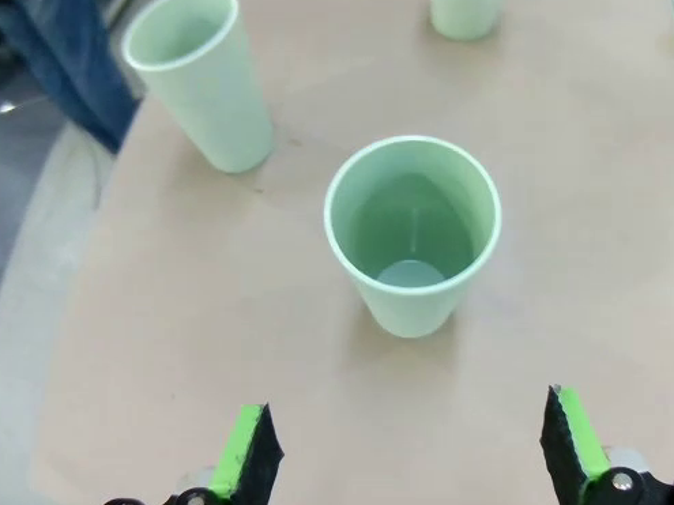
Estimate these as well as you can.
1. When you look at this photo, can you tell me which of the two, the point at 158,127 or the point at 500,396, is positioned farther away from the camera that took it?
point at 158,127
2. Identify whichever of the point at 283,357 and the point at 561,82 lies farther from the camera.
point at 561,82
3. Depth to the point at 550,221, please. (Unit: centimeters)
39.8
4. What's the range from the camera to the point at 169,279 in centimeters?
42.6
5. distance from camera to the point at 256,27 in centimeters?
52.7
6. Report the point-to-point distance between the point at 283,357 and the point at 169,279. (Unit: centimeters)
12.8
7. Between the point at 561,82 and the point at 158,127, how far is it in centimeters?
42.2
